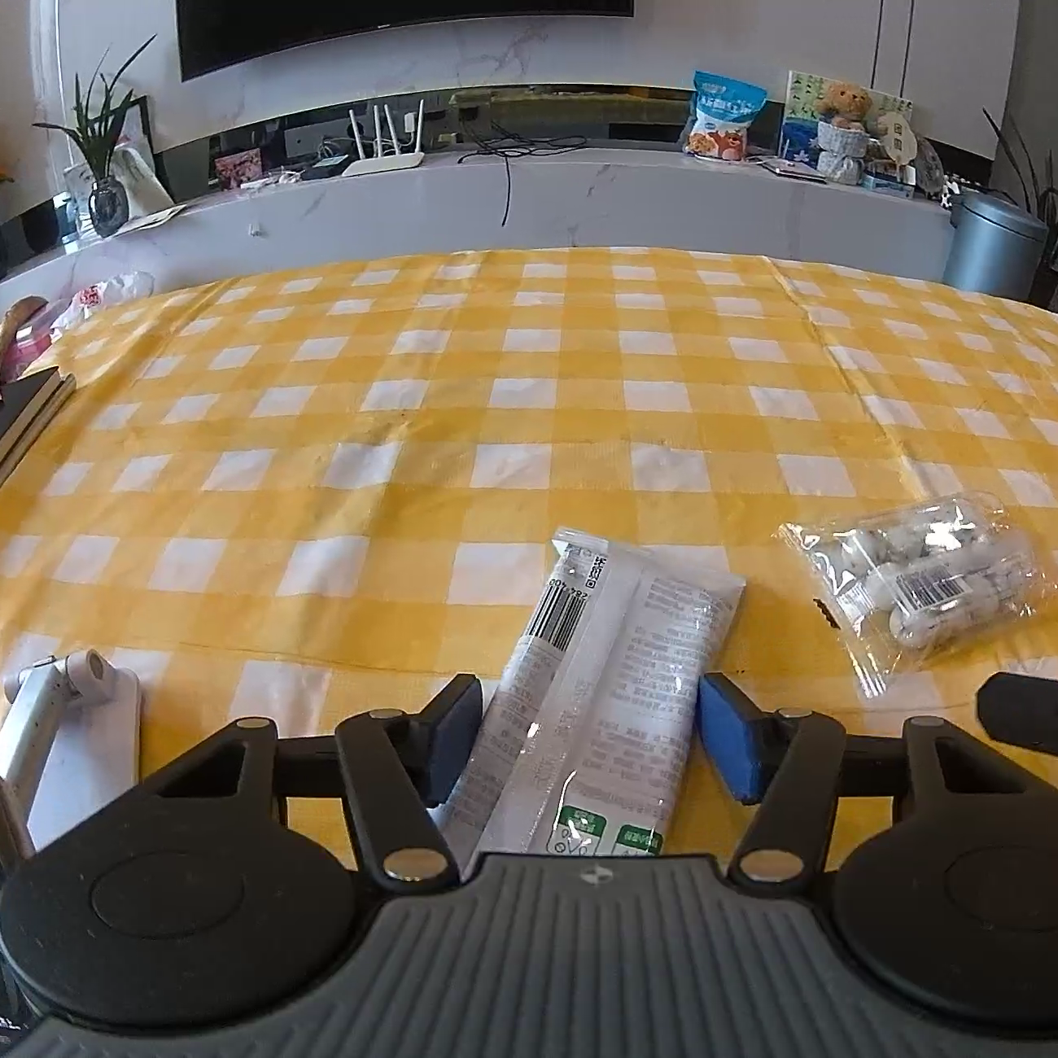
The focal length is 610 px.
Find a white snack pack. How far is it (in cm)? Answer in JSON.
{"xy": [581, 747], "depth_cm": 13.6}
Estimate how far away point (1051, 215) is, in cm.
126.0
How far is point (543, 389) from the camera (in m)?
0.278
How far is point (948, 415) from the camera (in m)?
0.286
